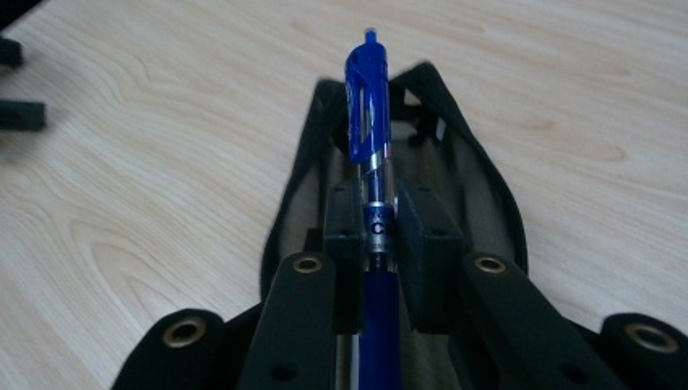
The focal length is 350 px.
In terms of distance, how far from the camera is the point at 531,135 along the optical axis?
0.218 m

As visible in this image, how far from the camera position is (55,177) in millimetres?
259

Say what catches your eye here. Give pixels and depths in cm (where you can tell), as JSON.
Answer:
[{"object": "blue pen", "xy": [369, 114], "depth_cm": 10.9}, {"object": "open black pouch", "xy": [487, 187]}]

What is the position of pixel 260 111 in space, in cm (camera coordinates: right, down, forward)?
(-6.1, -6.1, 25.8)

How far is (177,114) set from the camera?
0.268 m

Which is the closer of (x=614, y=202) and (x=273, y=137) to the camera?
(x=614, y=202)

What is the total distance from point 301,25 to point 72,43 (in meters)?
0.223

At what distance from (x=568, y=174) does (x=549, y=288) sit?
7.0 centimetres

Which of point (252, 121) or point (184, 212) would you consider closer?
point (184, 212)

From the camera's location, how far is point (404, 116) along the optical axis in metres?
0.203

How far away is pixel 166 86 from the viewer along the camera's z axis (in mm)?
284

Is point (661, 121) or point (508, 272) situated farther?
point (661, 121)

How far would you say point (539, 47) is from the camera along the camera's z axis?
24.8 cm

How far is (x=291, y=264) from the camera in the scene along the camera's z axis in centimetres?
7.3

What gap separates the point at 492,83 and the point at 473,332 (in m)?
0.215

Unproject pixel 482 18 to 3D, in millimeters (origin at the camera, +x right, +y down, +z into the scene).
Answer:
(107, -134, 268)

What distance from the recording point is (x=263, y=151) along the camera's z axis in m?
0.242

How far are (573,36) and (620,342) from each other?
264 mm
